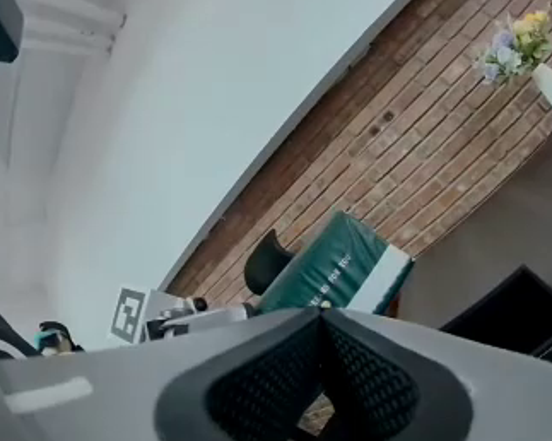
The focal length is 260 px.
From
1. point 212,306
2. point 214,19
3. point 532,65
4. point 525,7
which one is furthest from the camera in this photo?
point 212,306

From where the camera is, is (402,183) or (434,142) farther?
(402,183)

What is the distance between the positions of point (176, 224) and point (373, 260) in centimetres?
116.3

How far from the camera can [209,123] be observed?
3.231 ft

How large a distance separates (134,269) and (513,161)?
1.919 m

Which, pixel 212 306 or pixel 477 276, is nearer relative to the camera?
pixel 477 276

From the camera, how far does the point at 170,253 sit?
1296mm

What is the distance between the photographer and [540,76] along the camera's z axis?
1.202 feet

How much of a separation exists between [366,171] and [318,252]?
0.726 m

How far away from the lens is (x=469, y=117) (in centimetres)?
62.4

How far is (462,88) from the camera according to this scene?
611 millimetres

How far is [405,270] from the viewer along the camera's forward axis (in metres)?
0.174

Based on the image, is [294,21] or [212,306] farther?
[212,306]

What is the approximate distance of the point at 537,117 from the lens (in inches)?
19.92

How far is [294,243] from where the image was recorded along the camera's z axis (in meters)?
1.057

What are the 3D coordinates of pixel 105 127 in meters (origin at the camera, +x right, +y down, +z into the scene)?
(-1.059, -0.530, 1.411)

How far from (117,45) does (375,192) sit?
166.0 centimetres

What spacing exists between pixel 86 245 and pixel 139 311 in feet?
6.980

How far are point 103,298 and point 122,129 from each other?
1392mm

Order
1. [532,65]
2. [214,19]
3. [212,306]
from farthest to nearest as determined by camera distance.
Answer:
[212,306] → [214,19] → [532,65]

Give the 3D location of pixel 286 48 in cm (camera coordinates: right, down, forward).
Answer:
(1.7, -57.3, 75.7)

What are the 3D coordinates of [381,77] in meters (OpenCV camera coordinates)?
(0.345, -0.478, 0.734)

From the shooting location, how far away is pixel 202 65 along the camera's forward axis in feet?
3.098
